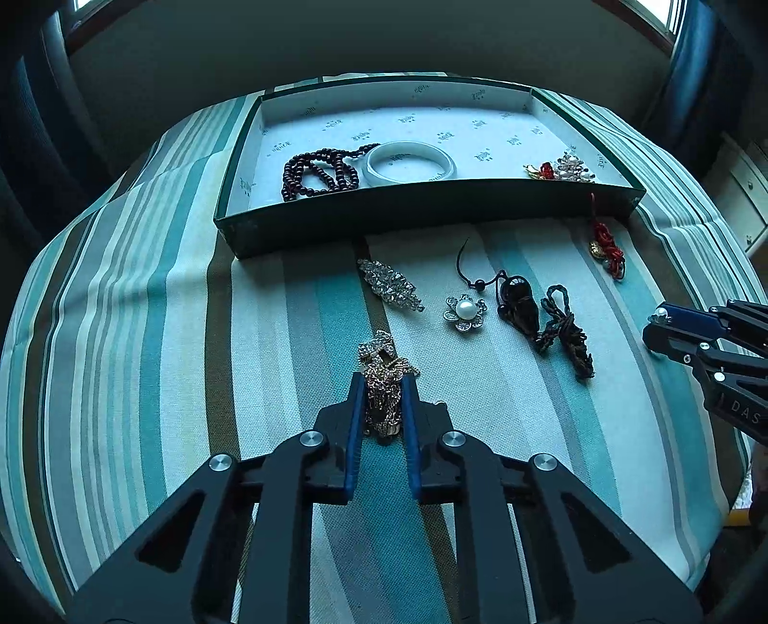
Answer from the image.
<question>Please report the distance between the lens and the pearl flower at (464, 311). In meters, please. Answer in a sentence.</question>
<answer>The camera sees the pearl flower at (464, 311) at a depth of 0.141 meters.</answer>
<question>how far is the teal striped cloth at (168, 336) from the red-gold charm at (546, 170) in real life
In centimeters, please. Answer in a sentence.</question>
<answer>Measured point to point, the red-gold charm at (546, 170) and the teal striped cloth at (168, 336) are 30.0 centimeters apart.</answer>
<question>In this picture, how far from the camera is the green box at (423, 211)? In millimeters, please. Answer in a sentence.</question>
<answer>Looking through the camera, the green box at (423, 211) is about 163 millimeters away.</answer>
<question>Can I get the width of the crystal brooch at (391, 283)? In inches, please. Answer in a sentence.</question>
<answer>The width across the crystal brooch at (391, 283) works out to 0.6 inches.</answer>
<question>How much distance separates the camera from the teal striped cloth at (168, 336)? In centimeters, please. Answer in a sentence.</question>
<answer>From the viewpoint of this photo, the teal striped cloth at (168, 336) is 14.0 centimeters away.</answer>
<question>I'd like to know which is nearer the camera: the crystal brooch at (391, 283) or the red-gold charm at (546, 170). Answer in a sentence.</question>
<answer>Measured from the camera, the closer of the crystal brooch at (391, 283) and the red-gold charm at (546, 170) is the crystal brooch.</answer>
